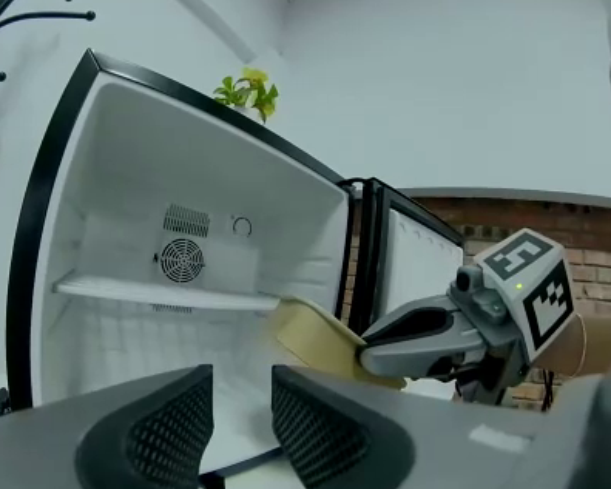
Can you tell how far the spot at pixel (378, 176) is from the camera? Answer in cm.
~84.6 cm
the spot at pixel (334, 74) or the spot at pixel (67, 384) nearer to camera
The spot at pixel (67, 384)
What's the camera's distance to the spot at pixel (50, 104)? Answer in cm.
~53.7 cm
